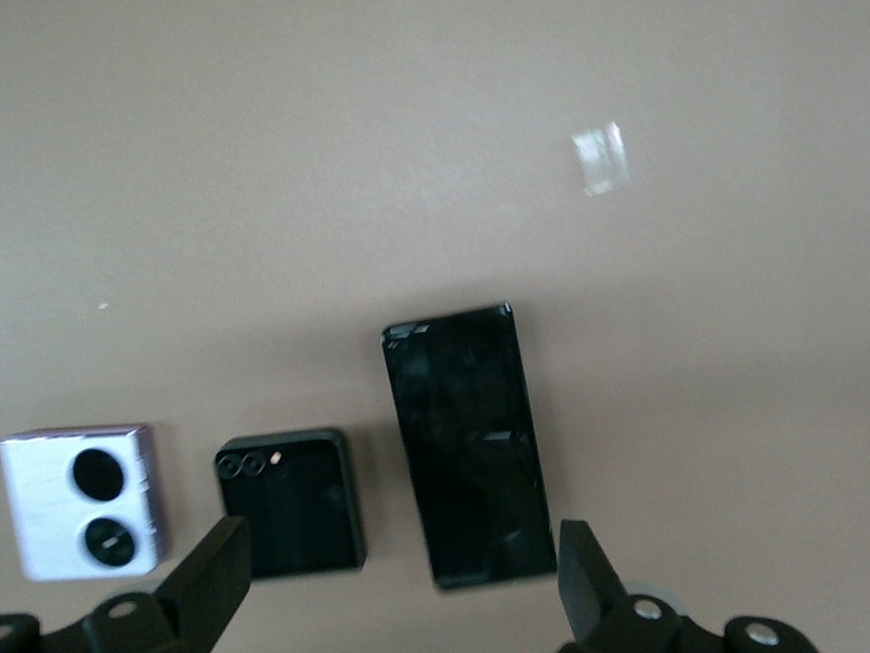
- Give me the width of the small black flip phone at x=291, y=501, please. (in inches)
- about 2.8 in
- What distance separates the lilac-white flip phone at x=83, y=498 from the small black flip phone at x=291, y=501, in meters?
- about 0.117 m
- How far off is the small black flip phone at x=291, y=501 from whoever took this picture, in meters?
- about 0.291 m
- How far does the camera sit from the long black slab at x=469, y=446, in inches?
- about 11.0 in
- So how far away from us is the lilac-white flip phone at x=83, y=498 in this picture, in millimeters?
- about 291 mm
